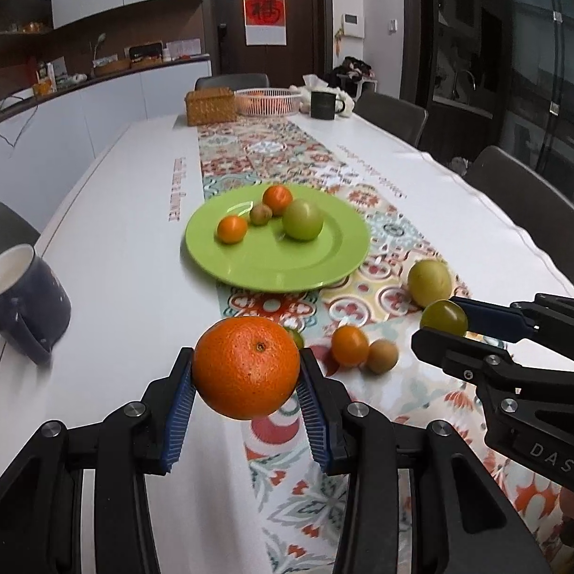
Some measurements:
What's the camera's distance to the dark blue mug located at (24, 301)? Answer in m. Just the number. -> 0.203
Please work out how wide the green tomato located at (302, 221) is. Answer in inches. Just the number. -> 1.9
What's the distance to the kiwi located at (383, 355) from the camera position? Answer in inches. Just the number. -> 8.0
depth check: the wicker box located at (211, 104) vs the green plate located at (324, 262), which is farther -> wicker box
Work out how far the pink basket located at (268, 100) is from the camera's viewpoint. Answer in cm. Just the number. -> 80.1
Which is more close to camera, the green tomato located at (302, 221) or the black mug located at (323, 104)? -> green tomato
